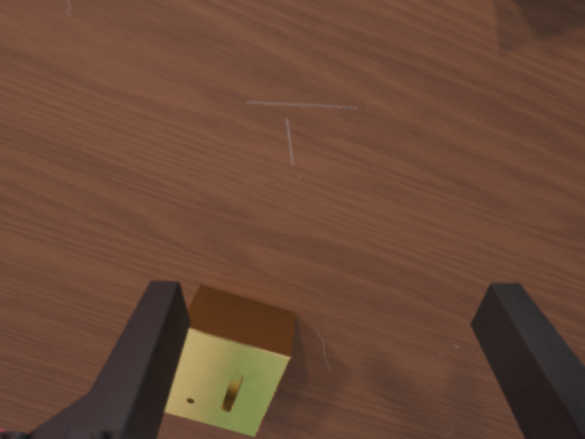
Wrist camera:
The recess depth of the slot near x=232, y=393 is 0.8 centimetres.
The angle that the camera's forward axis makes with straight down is 28 deg.
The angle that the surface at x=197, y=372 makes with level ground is 0 deg.
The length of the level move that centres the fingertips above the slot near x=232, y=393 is 9.3 centimetres.
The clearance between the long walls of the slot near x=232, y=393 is 0.5 centimetres.
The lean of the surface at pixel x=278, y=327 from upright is 0 deg.
